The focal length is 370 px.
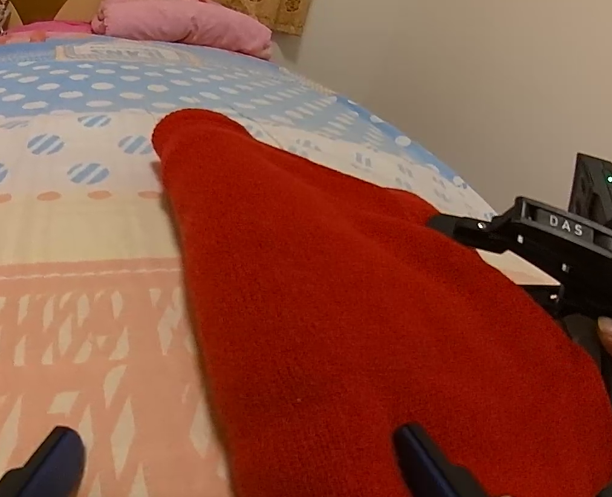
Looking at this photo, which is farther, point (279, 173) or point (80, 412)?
point (279, 173)

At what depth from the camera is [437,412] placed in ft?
0.415

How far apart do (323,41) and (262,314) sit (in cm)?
191.2

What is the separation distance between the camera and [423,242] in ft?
0.690

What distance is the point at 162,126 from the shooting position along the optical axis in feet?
0.877

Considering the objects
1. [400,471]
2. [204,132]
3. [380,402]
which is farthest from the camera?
[204,132]

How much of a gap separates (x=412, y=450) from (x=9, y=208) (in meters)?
0.251

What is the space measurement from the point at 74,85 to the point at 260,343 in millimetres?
470

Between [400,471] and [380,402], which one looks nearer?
[400,471]

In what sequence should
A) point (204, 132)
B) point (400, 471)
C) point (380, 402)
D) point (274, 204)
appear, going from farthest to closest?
point (204, 132) → point (274, 204) → point (380, 402) → point (400, 471)

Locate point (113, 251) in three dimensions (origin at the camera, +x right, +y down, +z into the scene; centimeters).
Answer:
(-10.4, -0.1, 18.4)

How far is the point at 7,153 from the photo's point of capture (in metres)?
0.220

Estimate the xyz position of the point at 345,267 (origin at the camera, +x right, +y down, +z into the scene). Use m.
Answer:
(0.017, 0.008, 0.164)

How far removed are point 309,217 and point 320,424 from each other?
0.340 ft

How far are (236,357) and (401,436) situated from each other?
6.5 centimetres

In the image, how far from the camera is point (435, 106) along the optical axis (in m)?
1.532

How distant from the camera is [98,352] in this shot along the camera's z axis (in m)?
0.132

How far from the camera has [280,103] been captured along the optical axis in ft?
1.865

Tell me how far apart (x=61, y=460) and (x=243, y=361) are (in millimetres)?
71

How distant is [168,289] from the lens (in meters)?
0.177

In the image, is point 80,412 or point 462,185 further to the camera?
point 462,185

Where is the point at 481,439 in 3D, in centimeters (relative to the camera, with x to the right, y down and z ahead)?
(7.5, 7.1, 12.4)

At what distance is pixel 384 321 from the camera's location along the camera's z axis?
0.149m
